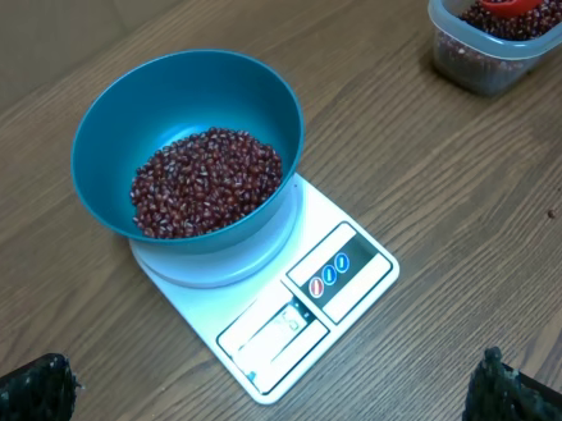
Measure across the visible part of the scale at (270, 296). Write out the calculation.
Real size ≈ 15.0 cm
Opposite edges: (194, 330), (326, 199)
Size in pixels = √((326 - 194)² + (330 - 199)²) = 186 px
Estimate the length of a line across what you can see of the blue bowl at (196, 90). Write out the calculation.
Real size ≈ 16.0 cm
Opposite edges: (88, 112), (287, 182)
Size in pixels = √((287 - 88)² + (182 - 112)²) = 211 px
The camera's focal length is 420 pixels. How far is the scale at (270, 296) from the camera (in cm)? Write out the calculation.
Distance from the camera = focal length · real size / size in pixels = 420 · 15.0 / 186 = 33.9 cm
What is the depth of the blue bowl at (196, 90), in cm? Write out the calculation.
Distance from the camera = focal length · real size / size in pixels = 420 · 16.0 / 211 = 31.8 cm
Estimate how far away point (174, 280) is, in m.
0.32
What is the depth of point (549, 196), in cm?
35.9
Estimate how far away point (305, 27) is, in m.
0.48
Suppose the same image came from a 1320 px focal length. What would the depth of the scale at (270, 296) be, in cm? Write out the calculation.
Distance from the camera = focal length · real size / size in pixels = 1320 · 15.0 / 186 = 106.5 cm
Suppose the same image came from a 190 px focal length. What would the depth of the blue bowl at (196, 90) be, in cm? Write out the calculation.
Distance from the camera = focal length · real size / size in pixels = 190 · 16.0 / 211 = 14.4 cm
